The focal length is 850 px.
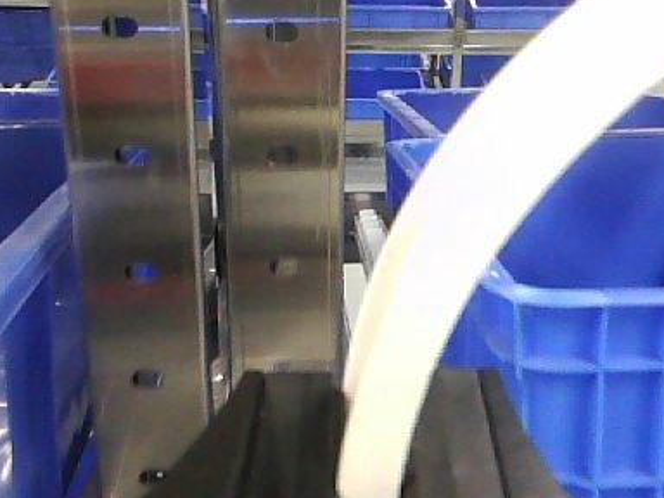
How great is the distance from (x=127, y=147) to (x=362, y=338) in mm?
224

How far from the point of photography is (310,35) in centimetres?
30.5

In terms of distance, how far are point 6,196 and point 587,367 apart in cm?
56.5

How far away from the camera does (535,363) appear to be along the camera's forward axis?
1.104 feet

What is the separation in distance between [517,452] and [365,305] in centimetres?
2.6

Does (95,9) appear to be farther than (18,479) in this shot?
No

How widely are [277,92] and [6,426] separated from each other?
169mm

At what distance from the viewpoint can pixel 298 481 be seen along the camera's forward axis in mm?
99

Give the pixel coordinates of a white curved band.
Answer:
(512, 153)

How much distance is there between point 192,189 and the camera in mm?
322

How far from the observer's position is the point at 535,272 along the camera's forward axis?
751 millimetres

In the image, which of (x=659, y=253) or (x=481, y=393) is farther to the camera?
(x=659, y=253)

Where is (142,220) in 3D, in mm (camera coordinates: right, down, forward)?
(-71, -11, 325)

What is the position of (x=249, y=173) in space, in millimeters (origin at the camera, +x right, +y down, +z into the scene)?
(-32, -29, 334)

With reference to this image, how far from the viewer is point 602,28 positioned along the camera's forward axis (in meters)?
0.10

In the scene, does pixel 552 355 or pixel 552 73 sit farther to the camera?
pixel 552 355

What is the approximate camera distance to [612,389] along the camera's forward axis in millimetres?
343

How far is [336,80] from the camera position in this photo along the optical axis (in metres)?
0.31
